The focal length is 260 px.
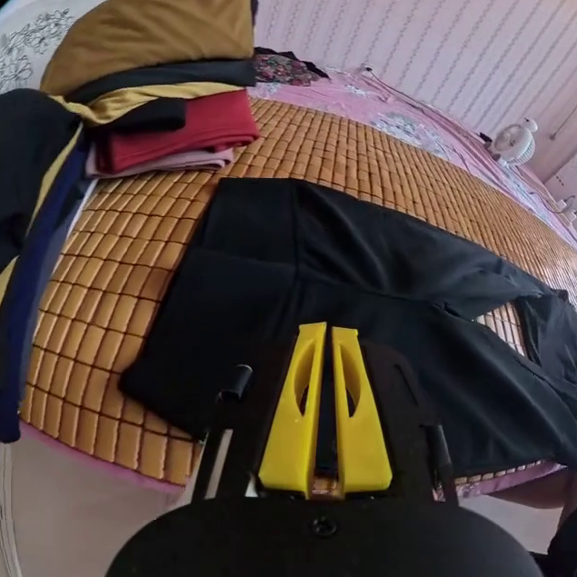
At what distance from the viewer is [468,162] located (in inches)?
34.45

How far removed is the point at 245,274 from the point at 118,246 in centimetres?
20.4

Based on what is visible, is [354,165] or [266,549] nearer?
[266,549]

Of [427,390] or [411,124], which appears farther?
[411,124]

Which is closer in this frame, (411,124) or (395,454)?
(395,454)

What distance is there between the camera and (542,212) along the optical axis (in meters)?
0.892

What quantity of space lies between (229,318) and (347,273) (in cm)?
16.8

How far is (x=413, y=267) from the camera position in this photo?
378 mm

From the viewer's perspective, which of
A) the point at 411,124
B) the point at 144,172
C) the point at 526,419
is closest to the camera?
the point at 526,419

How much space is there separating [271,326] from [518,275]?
0.615m

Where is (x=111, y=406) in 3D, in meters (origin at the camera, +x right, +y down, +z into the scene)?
(-0.194, 0.114, 0.220)

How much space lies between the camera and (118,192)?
15.66 inches

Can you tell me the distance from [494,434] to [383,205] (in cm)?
45.6

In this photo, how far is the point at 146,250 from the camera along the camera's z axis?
0.336 m

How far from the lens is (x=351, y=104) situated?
0.909 meters

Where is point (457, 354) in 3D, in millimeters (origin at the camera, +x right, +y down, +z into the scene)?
(236, 89, 298)

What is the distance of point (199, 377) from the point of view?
0.794 ft

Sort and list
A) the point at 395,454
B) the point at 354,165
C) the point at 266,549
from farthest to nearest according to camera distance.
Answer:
the point at 354,165, the point at 395,454, the point at 266,549

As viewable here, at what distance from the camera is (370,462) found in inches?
2.20

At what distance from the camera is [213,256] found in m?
0.331

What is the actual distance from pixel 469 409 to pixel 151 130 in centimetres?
62.0

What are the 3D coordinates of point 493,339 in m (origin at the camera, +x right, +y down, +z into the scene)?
(0.331, 0.074, 0.320)

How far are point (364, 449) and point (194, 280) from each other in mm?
288
